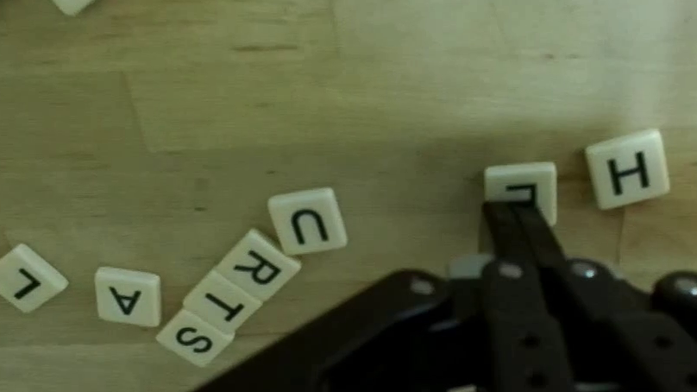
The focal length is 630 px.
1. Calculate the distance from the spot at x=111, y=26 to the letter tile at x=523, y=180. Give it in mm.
111
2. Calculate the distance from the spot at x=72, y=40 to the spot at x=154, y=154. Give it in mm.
35
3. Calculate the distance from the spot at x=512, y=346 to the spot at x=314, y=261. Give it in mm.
102
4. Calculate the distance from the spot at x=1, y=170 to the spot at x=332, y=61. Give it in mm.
101
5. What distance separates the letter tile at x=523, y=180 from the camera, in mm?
166
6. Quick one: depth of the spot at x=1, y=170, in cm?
18.5
